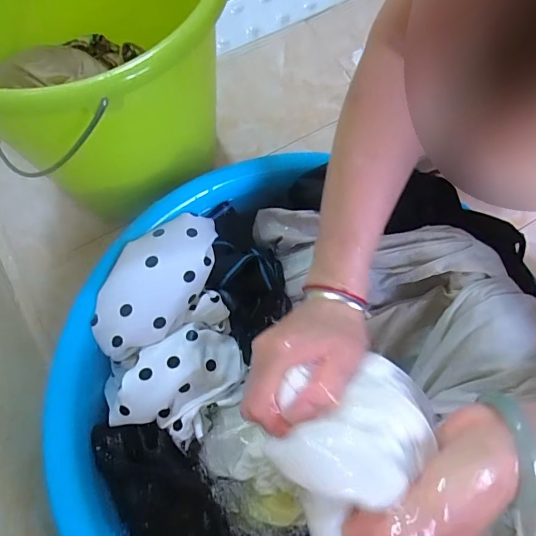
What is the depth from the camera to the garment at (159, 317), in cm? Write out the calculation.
Opposite edges: (148, 232), (186, 450)
Actual span parallel to the image plane ≈ 21.4 cm
Span in the image = √((186 − 148)² + (450 − 232)²) = 221 px
Focal length ≈ 410 px
Depth = focal length × actual span ÷ span in the image = 410 × 21.4 ÷ 221 = 39.7 cm
